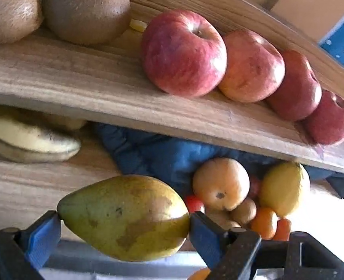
- Camera-to-shelf near (61, 76) range? Reply in plain English.
- About 7.0 in.
- Say whether the pear near (126, 216) is located less than 3 in from the camera that shot this. Reply YES or NO.
- NO
- So how far is the shelf near (61, 76) from the point at (252, 149)? Reply in plain English.
- About 6.7 in.
- What distance separates the point at (36, 137) from the camera? Reply in plain English.
- Depth: 7.5 in.
- Please tell me the depth of the point at (113, 36) as seen from the camera. Reply in plain English.
- About 7.8 in.
- Between the point at (119, 154) and the point at (157, 212), which is nearer the lens? Reply in plain English.
- The point at (157, 212) is closer to the camera.
- Ranking the point at (287, 247) and the point at (62, 202) by distance from the camera, which comes out farther? Reply in plain English.
- The point at (62, 202) is the more distant one.
- How far from the camera would you say the point at (252, 149) is? Reply in plain English.
- Close to 9.8 in.
